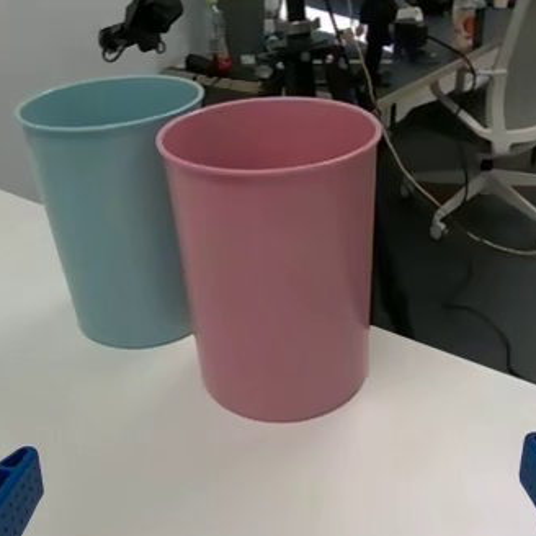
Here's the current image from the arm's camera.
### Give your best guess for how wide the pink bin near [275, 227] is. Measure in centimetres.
Looks like 14.0cm.

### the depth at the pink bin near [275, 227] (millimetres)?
425mm or so.

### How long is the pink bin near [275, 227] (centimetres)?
About 26.2cm, I think.

